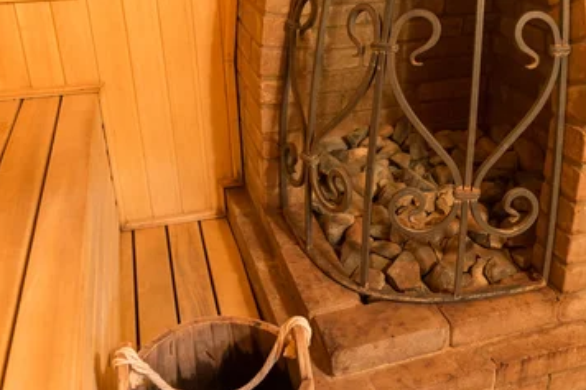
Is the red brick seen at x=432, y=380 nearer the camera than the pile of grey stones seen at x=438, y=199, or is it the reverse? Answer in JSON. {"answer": "red brick"}
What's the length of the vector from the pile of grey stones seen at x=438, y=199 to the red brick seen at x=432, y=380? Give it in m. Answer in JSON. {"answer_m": 0.51}
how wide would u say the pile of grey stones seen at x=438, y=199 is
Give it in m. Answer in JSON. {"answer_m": 0.47}
